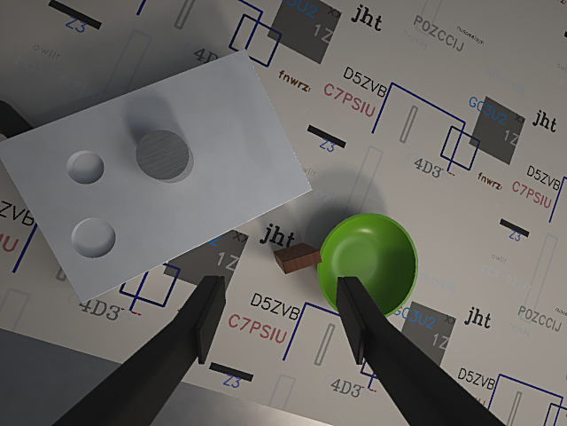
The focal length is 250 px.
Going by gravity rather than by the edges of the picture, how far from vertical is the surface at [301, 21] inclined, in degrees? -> approx. 90°
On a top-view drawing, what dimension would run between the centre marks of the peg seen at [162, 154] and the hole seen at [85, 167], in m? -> approx. 0.064 meters
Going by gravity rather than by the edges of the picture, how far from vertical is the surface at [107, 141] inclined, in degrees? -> approx. 90°
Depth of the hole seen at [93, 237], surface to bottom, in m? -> approx. 0.004 meters
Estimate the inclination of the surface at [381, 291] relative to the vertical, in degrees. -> approx. 52°
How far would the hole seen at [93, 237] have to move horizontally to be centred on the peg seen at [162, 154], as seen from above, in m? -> approx. 0.086 meters
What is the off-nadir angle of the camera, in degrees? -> approx. 9°
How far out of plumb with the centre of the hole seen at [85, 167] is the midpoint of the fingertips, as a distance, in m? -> approx. 0.159 meters
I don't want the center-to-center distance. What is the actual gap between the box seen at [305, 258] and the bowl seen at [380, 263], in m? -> approx. 0.006 meters
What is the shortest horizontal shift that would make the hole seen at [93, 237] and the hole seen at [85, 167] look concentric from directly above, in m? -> approx. 0.056 meters
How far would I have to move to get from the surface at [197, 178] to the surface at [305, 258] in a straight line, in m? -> approx. 0.114 meters
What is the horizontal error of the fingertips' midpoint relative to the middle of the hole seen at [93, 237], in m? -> approx. 0.136 meters
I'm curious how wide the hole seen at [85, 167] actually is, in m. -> approx. 0.027 meters
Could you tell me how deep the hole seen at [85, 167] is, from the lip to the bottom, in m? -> approx. 0.006 meters
